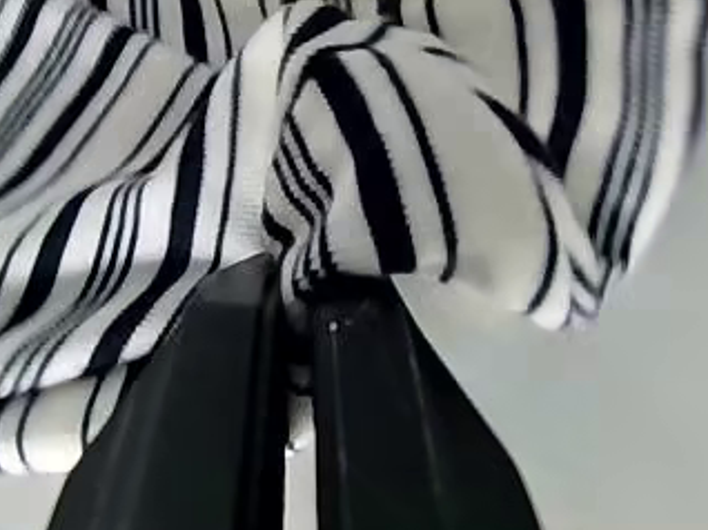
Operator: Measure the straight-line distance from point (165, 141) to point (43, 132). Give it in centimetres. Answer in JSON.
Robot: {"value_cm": 2.6}
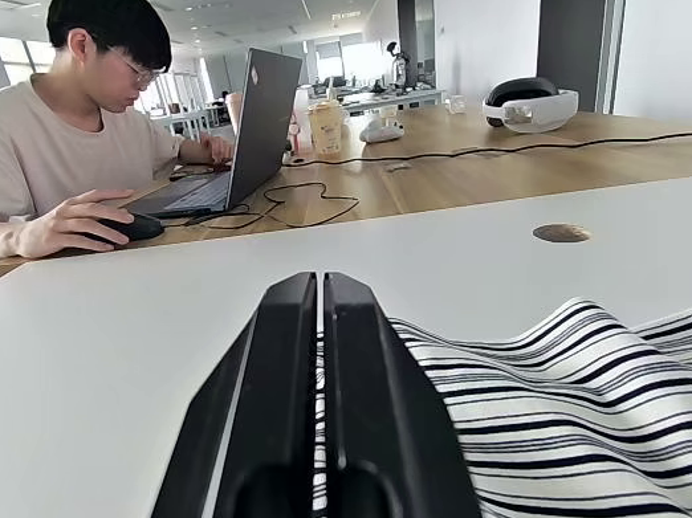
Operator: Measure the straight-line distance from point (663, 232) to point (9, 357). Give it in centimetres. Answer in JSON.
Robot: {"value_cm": 58.0}
